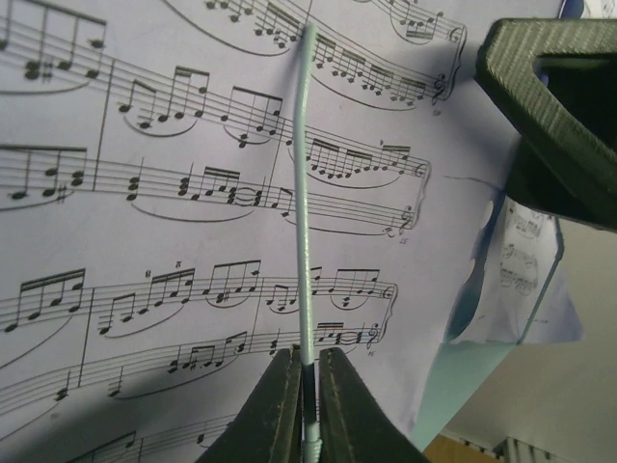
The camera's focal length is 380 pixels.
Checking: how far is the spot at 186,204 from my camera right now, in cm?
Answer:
8.8
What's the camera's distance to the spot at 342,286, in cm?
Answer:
13.5
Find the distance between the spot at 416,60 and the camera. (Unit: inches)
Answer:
4.9
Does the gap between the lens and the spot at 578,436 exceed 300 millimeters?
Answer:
Yes.
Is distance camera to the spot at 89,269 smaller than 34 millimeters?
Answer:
No.
